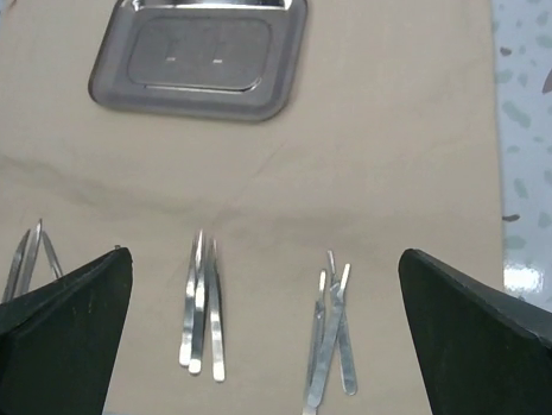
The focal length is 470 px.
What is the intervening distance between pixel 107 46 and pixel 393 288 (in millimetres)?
431

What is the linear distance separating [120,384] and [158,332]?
0.202 feet

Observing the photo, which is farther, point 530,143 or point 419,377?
point 530,143

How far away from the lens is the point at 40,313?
0.092 meters

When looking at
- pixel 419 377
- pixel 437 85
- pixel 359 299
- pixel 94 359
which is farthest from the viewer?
pixel 437 85

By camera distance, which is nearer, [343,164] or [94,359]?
[94,359]

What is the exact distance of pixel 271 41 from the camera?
505mm

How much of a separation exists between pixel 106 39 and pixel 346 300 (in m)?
0.417

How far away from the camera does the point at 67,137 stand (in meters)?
0.541

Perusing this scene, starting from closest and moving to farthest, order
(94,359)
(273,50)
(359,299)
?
(94,359) < (359,299) < (273,50)

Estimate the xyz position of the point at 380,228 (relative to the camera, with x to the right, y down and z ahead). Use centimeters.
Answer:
(9.4, 1.9, 42.4)

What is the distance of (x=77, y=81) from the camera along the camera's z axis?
560mm

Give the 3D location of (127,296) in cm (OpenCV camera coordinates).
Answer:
(-4.7, 2.8, 14.6)

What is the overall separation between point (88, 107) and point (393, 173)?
35.8cm

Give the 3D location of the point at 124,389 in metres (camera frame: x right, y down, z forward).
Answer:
(-0.146, 0.174, 0.444)

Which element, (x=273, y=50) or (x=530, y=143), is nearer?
(x=530, y=143)

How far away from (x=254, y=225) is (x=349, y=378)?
16.3 centimetres

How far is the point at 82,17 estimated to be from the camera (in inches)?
23.12

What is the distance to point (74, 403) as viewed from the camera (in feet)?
0.345

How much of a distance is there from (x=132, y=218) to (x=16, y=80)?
26.9 cm

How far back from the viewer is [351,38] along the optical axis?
19.00 inches

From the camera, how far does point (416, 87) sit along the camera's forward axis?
17.77 inches

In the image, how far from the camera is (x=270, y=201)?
0.457m
